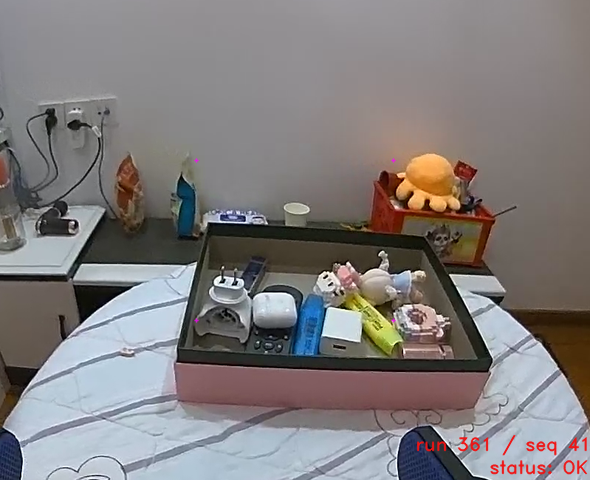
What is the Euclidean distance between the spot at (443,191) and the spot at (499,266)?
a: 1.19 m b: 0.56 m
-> b: 0.56 m
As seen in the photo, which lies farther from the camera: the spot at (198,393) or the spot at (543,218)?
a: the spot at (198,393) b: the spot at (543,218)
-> b: the spot at (543,218)
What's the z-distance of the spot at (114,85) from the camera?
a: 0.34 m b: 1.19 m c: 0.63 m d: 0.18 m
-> b: 1.19 m
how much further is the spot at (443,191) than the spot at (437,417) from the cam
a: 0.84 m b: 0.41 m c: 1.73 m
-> a: 0.84 m
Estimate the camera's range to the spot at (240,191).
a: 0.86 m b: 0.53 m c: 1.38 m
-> c: 1.38 m
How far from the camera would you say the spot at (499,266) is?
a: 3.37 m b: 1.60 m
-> b: 1.60 m
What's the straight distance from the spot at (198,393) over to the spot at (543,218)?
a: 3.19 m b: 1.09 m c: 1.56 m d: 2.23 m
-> c: 1.56 m
